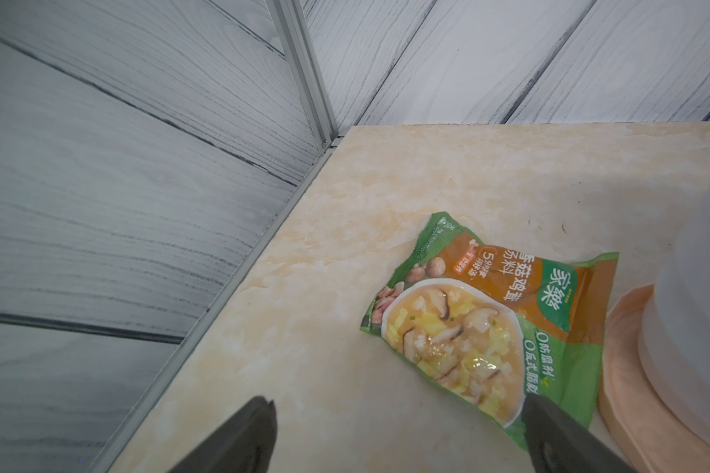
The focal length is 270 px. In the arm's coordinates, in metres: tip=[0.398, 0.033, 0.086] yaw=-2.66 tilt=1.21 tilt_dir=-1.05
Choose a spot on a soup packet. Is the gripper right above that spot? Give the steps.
Soup packet: pixel (493, 316)
Where the gripper would land: (407, 445)
Offset right in the image ≈ 0.062 m
Offset up in the image ≈ 0.062 m
Image right, in the arm's axes = (cos(yaw), sin(yaw)) = (cos(-2.66), sin(-2.66)) = (-0.886, -0.463)
Image up, in the arm's axes = (-sin(yaw), cos(yaw)) = (0.463, -0.886)
Move = offset right × image right + offset up × image up = 0.062 × (-0.886, -0.463) + 0.062 × (0.463, -0.886) = (-0.026, -0.084) m
New position = tip + move = (0.398, 0.033) + (-0.026, -0.084) = (0.372, -0.051) m
Length of the move = √((-0.026)² + (-0.084)²) = 0.088 m
Lined up (within 0.02 m)? 0.088 ≥ 0.02, so no
